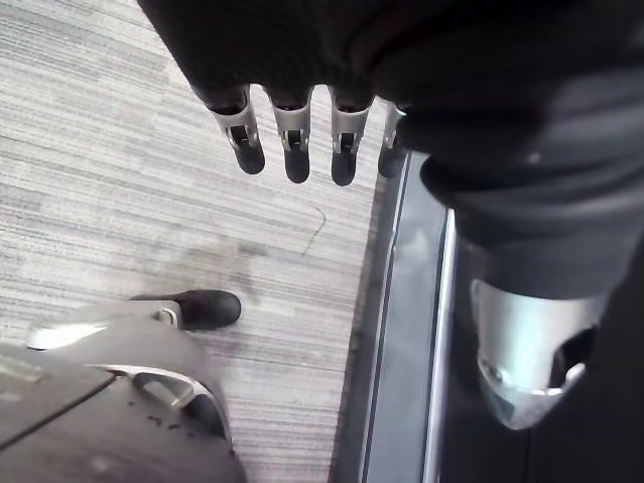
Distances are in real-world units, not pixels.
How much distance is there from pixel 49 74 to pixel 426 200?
69.9 cm

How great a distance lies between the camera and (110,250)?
534mm

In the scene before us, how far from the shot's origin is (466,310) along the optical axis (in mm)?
537

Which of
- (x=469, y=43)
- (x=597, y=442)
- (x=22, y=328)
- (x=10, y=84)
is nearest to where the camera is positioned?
(x=469, y=43)

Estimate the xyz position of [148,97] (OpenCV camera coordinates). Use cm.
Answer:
(-32.0, -26.6, 58.5)

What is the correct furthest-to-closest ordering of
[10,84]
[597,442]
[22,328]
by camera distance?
1. [10,84]
2. [22,328]
3. [597,442]

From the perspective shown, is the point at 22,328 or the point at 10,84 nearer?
the point at 22,328

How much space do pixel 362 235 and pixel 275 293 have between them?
224 mm

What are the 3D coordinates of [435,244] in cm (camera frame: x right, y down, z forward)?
(20.8, 0.6, 55.2)

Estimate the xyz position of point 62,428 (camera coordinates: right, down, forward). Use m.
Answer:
(-0.112, 0.080, 0.131)

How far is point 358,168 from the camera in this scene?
0.681 meters

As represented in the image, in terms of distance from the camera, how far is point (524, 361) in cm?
8.1

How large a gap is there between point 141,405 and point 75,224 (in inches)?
19.00

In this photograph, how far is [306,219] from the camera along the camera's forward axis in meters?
0.636

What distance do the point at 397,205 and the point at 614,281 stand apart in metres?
0.496

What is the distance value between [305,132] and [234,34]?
3.42 inches

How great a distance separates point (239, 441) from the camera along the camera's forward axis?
54.2 cm

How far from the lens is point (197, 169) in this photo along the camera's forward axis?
591 millimetres

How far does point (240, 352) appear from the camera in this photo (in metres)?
0.565

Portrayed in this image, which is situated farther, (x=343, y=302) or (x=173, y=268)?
(x=343, y=302)

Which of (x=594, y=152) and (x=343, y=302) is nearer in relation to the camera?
(x=594, y=152)

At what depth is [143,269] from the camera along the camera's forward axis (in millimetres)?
543
